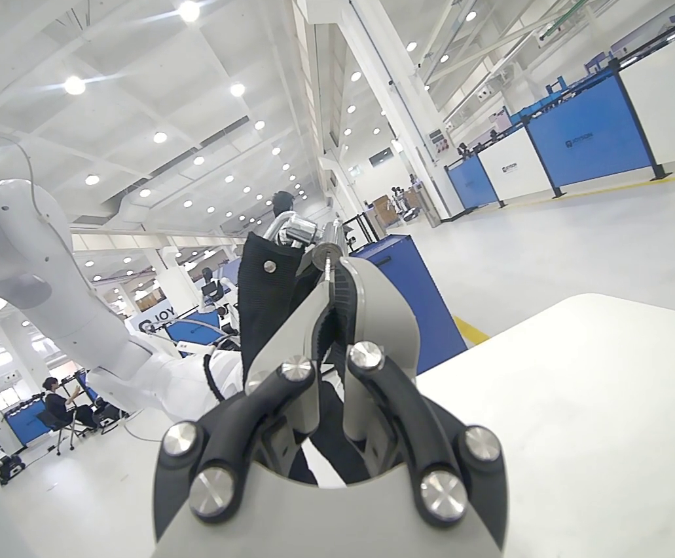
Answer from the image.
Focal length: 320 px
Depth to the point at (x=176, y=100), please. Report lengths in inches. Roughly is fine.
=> About 162 in.
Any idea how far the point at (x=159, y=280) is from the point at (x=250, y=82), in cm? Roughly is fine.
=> About 387 cm.
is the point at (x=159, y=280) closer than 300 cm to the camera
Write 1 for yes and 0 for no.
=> 0
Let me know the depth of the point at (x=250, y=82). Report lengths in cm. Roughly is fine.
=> About 467 cm.
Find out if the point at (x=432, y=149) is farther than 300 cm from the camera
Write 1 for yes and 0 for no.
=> 1
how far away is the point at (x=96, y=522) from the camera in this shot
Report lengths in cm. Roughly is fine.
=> About 221 cm.
